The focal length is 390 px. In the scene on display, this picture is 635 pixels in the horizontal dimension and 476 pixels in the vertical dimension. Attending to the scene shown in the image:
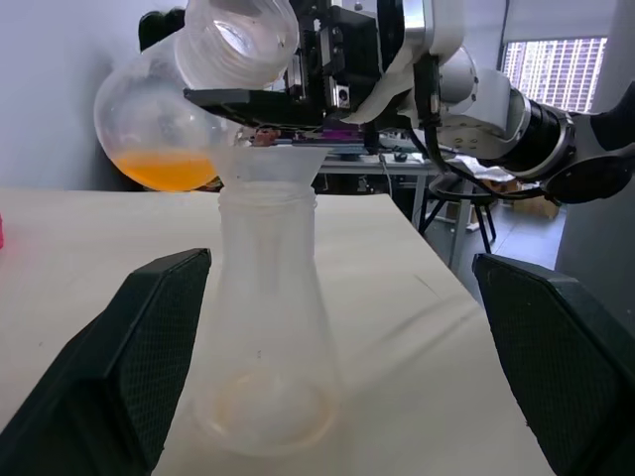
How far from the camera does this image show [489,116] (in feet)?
0.92

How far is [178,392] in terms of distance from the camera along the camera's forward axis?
0.257ft

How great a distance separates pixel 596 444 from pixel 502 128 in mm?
271

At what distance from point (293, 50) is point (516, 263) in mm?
167

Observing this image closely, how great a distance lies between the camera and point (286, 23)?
19.9cm

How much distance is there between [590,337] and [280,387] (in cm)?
20.8

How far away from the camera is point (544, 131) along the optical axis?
31.0cm

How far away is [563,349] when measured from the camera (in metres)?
0.07

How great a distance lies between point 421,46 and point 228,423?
21.7 cm

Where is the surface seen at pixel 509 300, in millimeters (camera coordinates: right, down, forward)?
(42, 14, 85)

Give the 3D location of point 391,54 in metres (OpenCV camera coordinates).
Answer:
(0.037, -0.092, 0.193)

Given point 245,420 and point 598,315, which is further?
point 245,420

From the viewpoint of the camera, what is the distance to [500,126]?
287mm

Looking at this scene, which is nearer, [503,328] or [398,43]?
[503,328]

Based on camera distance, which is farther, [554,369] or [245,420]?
[245,420]

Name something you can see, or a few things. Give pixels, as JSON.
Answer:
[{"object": "see-through funnel", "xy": [270, 164]}, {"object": "clear bottle", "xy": [263, 327]}, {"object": "orange liquid", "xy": [168, 171]}]

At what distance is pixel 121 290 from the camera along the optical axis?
75 mm

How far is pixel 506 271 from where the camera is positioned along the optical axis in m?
0.09
